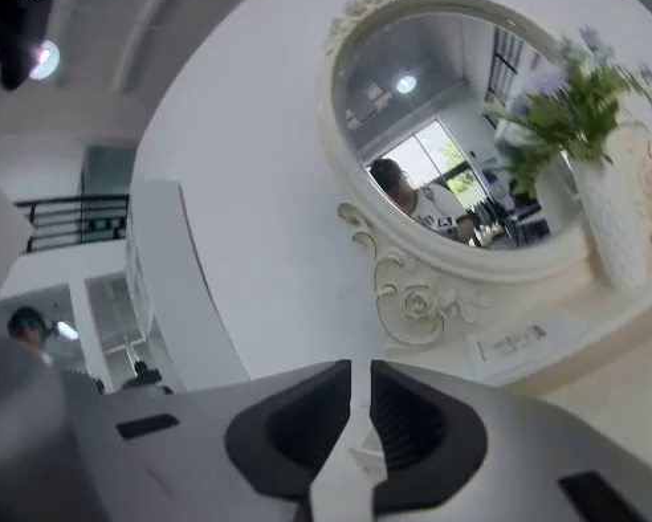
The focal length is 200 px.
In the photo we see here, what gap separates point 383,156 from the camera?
34.4 cm

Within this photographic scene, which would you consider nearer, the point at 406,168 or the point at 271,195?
the point at 406,168

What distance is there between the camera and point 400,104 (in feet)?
1.040

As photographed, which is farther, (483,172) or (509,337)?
(483,172)

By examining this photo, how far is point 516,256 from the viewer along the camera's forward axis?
216mm

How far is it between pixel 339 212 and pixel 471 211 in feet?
0.791

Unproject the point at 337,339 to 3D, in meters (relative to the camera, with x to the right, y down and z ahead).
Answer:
(0.025, 0.200, 0.488)

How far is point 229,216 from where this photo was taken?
67.2cm

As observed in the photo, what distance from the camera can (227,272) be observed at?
0.738 m

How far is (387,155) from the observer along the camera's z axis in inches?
13.46

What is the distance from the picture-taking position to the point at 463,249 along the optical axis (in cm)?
26.2

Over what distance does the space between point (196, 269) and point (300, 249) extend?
2.119ft

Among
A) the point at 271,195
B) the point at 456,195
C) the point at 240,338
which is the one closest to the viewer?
the point at 456,195

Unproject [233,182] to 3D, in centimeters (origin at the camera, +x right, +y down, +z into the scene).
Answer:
(-31.4, -26.1, 63.5)

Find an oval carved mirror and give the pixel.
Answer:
[463, 145]

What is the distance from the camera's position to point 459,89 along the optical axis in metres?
0.251

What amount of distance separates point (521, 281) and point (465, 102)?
33.2 centimetres

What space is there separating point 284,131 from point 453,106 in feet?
1.341
